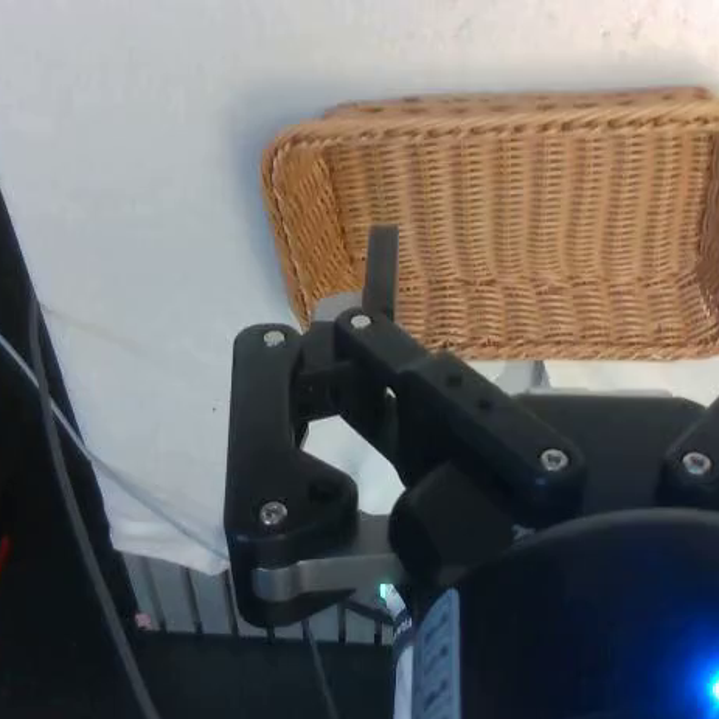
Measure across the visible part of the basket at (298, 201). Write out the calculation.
True size: about 17.9 cm
Edge pixels: (525, 93), (525, 359)
Size in the image = 359 - 93 = 266 px
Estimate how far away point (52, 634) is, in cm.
119.0
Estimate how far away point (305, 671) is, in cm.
107.2
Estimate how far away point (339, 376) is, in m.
0.174
